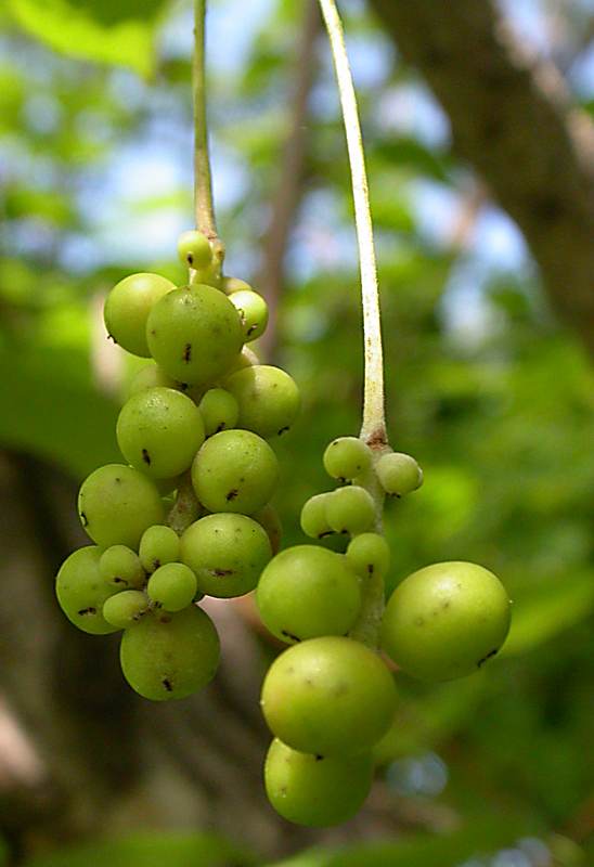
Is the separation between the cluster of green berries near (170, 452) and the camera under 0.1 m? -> nope
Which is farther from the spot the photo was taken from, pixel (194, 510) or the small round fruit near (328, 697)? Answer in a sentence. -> Given pixel (194, 510) and the small round fruit near (328, 697), the farther one from the lens is pixel (194, 510).
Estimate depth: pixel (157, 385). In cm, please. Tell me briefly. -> Pixel (157, 385) lies at roughly 14.5 cm from the camera.
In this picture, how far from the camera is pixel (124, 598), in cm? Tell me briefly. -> Pixel (124, 598) lies at roughly 13.6 cm from the camera.
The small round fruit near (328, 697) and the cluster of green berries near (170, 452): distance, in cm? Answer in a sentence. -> distance from the small round fruit near (328, 697) to the cluster of green berries near (170, 452) is roughly 2.8 cm
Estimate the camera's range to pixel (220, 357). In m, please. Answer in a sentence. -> Relative to the camera, pixel (220, 357) sits at a depth of 0.142 m.
